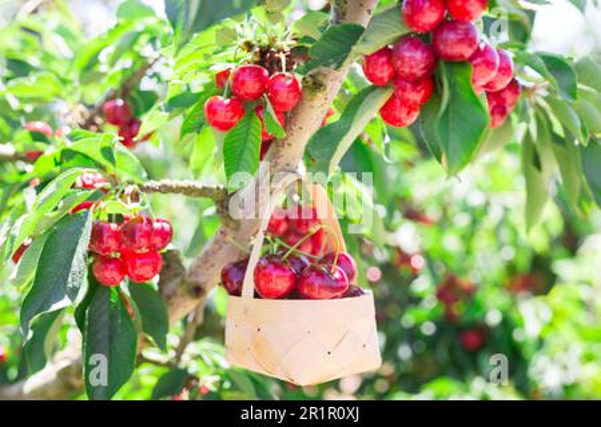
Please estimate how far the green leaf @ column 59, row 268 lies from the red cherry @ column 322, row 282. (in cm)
about 13.1 centimeters

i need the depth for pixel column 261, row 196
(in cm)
about 61.8 centimeters

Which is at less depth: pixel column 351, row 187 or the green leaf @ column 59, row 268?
the green leaf @ column 59, row 268

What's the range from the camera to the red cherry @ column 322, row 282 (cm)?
about 57.3 centimeters

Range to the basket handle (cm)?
about 58.1 centimeters

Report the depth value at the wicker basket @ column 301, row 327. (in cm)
about 56.3 centimeters

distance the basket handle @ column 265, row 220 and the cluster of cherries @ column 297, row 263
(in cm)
about 3.1 centimeters

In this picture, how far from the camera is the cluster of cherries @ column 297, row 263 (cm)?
about 59.5 centimeters

